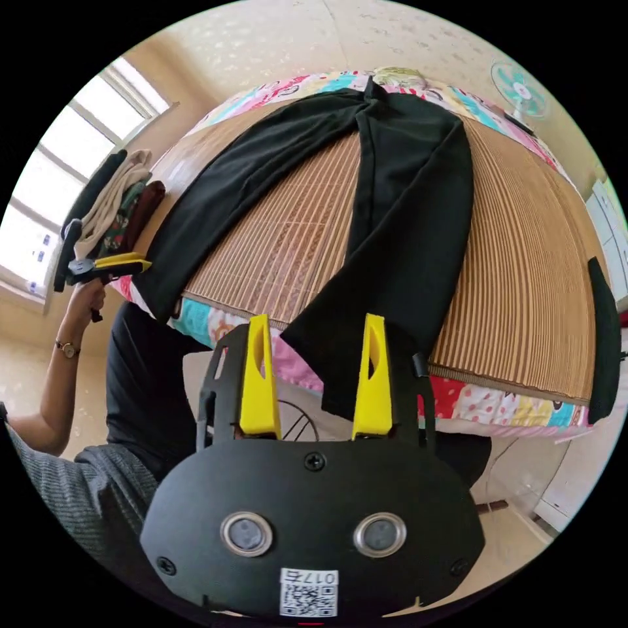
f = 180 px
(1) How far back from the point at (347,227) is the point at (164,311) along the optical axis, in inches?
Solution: 1.9 in.
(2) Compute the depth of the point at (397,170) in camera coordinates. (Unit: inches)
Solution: 7.3 in.
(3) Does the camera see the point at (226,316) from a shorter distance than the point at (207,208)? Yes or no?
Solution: Yes.
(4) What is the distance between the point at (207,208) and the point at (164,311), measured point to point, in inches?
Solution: 8.2 in.
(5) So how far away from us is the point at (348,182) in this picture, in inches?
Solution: 8.7 in.
